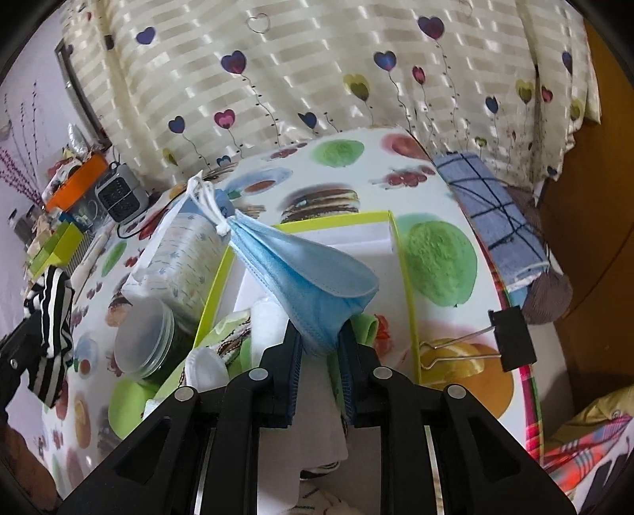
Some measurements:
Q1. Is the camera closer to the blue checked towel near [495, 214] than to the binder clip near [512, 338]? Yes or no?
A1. No.

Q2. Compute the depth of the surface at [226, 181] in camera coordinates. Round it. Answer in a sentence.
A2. The distance between the lens and the surface at [226, 181] is 40 centimetres.

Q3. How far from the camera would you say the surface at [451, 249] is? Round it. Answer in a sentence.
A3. Looking through the camera, the surface at [451, 249] is about 19 centimetres away.

